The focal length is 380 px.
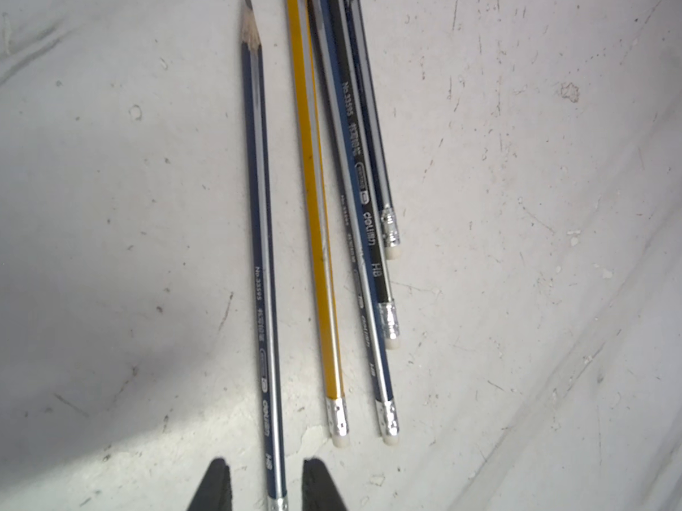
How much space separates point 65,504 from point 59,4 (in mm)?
143

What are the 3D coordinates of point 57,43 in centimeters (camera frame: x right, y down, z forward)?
(-8.3, -5.9, 10.0)

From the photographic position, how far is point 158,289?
11.7 centimetres

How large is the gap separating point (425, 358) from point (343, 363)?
0.043 meters

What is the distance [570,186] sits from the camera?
22.9 cm

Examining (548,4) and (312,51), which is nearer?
(312,51)

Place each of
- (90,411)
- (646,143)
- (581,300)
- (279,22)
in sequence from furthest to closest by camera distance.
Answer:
(646,143) → (581,300) → (279,22) → (90,411)

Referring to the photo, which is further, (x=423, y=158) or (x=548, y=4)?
(x=548, y=4)

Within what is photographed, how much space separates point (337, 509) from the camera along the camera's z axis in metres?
0.076

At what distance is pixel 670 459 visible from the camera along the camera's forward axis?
0.302 m

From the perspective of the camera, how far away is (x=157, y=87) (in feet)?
0.377

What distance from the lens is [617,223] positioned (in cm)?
25.4

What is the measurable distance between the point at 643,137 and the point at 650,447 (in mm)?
186

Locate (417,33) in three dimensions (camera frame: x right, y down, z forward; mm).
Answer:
(30, -87, 170)

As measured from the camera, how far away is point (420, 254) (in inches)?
6.93

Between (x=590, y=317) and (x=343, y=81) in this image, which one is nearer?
(x=343, y=81)

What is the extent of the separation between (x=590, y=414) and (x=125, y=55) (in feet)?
0.953

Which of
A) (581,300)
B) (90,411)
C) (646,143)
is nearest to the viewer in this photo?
(90,411)

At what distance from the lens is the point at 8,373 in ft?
0.313

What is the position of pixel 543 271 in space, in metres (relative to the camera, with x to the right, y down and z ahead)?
(0.102, 0.008, 0.221)

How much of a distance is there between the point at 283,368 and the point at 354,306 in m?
0.038

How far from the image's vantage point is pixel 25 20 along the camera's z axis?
9.5 centimetres

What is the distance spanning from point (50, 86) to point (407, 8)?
0.454ft
